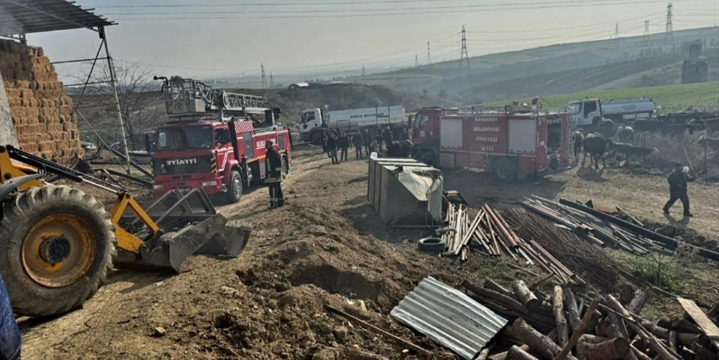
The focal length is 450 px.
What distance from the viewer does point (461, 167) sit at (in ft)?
69.2

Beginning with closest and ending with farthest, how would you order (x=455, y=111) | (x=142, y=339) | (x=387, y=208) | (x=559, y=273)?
(x=142, y=339), (x=559, y=273), (x=387, y=208), (x=455, y=111)

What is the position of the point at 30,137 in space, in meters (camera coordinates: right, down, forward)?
(-10.19, -1.31, 13.88)

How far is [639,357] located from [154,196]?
12892 mm

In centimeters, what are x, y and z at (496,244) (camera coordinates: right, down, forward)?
(317, 150, 1038)

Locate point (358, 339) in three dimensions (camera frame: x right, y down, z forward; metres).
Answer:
(-0.01, 2.04, 5.73)

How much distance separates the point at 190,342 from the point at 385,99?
6270 centimetres

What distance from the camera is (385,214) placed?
1188 cm

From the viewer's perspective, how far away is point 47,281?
5242mm

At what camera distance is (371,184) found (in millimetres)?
13727

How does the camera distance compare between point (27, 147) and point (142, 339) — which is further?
point (27, 147)

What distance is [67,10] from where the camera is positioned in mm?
14266

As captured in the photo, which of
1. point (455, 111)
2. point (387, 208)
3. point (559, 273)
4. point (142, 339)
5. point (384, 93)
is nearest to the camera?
point (142, 339)

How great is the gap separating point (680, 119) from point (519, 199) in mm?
19188

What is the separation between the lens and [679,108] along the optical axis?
1597 inches

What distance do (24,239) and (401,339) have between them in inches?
181

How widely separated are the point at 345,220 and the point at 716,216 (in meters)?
11.3

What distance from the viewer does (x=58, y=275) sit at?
5.38 m

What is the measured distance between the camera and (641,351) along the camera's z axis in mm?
5773

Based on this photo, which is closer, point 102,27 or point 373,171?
point 373,171

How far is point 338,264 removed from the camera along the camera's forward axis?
7699mm

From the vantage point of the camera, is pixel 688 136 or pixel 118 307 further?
pixel 688 136

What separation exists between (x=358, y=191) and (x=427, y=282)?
870 cm
